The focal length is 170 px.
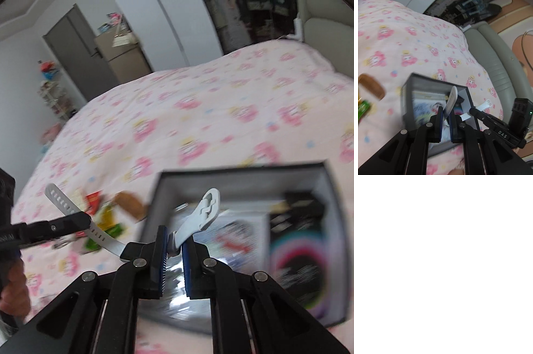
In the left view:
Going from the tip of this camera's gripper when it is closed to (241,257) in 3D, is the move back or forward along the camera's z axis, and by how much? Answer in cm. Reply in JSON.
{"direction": "forward", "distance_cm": 8.4}

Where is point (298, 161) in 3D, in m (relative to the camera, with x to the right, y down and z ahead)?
(0.260, -0.036, 0.286)

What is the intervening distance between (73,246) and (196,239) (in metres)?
0.34

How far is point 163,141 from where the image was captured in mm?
484

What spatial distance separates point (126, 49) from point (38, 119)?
4.923 feet

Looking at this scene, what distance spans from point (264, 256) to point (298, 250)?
5.5 cm

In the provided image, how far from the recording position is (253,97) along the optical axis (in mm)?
465

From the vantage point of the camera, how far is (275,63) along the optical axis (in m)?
0.52

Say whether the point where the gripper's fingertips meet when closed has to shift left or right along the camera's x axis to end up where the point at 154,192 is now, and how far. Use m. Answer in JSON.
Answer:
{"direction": "left", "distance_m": 0.035}

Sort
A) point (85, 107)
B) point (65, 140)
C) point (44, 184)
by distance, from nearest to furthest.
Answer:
point (44, 184) → point (65, 140) → point (85, 107)

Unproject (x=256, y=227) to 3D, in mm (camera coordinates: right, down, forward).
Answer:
(125, 77, 232)

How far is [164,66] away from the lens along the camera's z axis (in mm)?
1515

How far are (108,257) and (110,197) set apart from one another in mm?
178

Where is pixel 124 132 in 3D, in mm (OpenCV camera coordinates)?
(-180, -155, 542)

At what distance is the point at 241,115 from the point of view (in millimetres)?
433

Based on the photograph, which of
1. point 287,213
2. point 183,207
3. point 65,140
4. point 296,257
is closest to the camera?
point 296,257

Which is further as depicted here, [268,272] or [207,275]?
[268,272]

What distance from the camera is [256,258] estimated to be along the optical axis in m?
0.20

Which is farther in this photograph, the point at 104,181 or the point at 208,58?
the point at 208,58

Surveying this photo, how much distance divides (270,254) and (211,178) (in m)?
0.15

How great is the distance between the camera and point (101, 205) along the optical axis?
1.372 ft

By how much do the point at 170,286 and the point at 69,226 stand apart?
0.595 ft

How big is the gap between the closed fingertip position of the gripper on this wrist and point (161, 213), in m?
0.15

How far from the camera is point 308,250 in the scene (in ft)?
0.57

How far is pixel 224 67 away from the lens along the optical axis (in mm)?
696

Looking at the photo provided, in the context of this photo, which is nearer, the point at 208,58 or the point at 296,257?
the point at 296,257

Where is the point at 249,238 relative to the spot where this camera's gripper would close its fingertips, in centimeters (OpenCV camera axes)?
(11.3, 4.9, 9.8)
